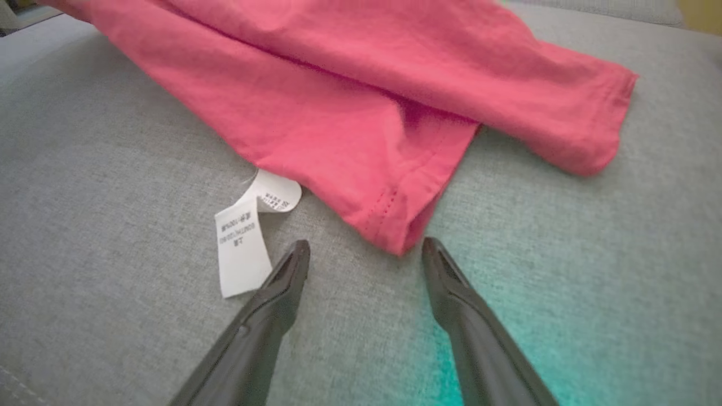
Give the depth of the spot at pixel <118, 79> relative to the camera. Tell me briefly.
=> Approximately 7.4 in.
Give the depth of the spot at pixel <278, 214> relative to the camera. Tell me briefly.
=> Approximately 4.6 in.
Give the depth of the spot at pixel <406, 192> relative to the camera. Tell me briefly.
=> Approximately 4.0 in.
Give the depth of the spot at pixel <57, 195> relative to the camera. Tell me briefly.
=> Approximately 5.3 in.
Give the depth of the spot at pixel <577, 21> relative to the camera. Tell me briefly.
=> Approximately 8.9 in.
